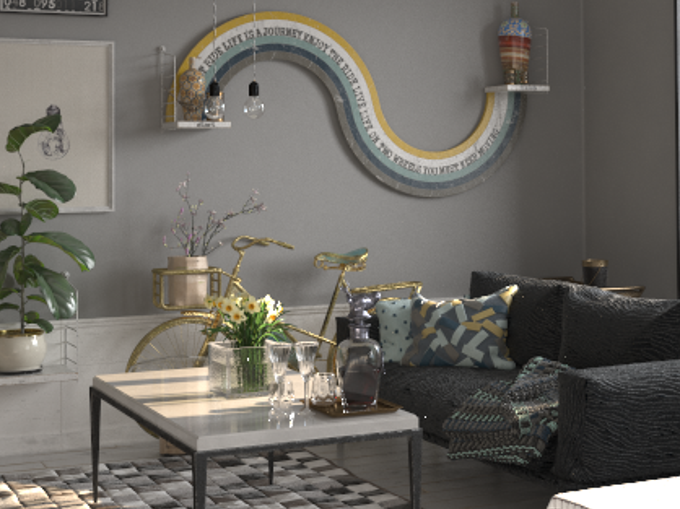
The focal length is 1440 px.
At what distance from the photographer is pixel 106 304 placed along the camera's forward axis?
7.01 m

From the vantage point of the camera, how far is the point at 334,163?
7.38 metres

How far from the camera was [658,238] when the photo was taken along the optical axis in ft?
23.8

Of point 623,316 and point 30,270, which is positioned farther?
point 30,270

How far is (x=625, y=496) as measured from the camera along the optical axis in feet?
7.39

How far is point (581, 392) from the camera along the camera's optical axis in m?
4.85

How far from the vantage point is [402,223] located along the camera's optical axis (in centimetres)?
753

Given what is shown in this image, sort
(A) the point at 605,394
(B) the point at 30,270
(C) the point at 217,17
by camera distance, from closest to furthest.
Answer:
(A) the point at 605,394 → (B) the point at 30,270 → (C) the point at 217,17

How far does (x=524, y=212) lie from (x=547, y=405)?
2806 millimetres

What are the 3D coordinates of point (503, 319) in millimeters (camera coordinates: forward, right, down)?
(6332, 718, 286)

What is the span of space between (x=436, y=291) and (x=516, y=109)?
1071 millimetres

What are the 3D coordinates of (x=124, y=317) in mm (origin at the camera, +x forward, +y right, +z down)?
(7013, -1002, 290)

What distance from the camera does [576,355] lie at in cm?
579

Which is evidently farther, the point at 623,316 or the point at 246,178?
the point at 246,178

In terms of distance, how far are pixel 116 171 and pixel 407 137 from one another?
1.51 metres

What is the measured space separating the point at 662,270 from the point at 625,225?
41cm

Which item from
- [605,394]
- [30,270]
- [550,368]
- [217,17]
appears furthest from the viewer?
[217,17]

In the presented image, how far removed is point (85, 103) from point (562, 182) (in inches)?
103

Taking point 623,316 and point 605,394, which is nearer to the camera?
point 605,394

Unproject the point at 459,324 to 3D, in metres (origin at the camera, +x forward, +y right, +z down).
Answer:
(6.37, 0.53, 0.31)

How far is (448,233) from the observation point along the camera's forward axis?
7630mm

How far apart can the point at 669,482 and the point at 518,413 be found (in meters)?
2.75

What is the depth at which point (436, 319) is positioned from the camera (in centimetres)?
642
